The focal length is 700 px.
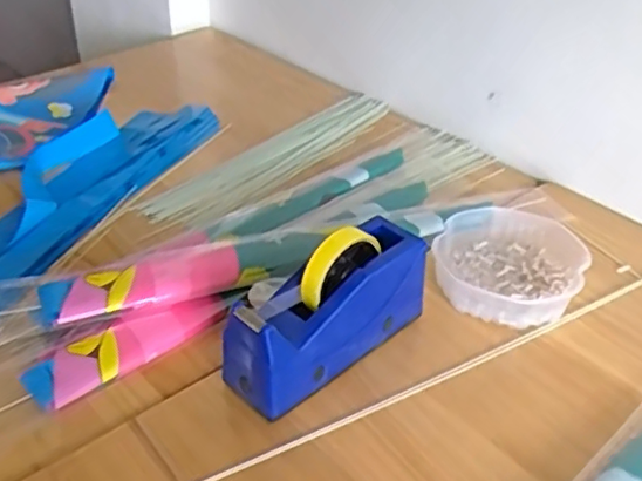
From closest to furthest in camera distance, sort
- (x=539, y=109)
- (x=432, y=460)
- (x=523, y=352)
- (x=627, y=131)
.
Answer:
(x=432, y=460)
(x=523, y=352)
(x=627, y=131)
(x=539, y=109)

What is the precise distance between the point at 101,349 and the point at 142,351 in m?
0.046

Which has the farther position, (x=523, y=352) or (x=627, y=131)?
(x=627, y=131)

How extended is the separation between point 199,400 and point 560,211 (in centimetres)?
51.1

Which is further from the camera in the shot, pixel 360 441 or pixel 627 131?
pixel 627 131

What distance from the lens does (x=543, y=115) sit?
93.9cm

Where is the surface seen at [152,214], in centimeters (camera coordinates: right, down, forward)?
(-21.0, -3.3, 87.8)

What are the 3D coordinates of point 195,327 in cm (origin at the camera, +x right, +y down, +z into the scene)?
(-12.5, 8.7, 70.0)

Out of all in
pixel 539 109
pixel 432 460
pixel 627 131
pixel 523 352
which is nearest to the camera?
pixel 432 460

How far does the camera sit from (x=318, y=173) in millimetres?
979

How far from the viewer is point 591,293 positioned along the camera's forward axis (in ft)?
2.436

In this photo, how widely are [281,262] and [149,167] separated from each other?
32.6 cm

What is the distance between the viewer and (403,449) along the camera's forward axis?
590mm

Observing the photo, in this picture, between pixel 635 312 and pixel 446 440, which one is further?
pixel 635 312

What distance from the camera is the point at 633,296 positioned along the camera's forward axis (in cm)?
74.7

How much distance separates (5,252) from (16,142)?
294mm

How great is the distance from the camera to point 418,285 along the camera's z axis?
68.1 cm

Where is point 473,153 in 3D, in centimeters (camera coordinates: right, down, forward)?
(22.1, -12.6, 101.4)

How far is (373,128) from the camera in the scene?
1.083 metres

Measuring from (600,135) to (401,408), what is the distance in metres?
0.474

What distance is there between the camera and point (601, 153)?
34.72 inches

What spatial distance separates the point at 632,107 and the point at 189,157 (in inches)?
22.97

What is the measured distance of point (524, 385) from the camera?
0.650 meters
